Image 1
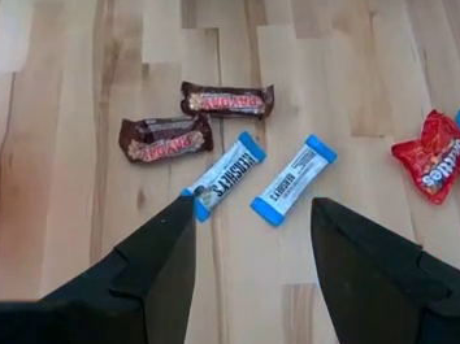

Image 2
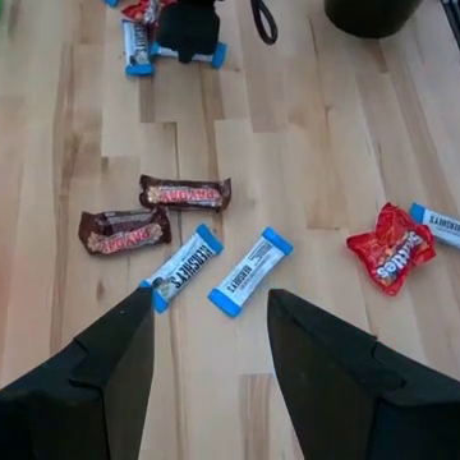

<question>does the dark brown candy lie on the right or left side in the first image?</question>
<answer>left</answer>
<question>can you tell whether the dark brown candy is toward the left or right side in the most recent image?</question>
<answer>left</answer>
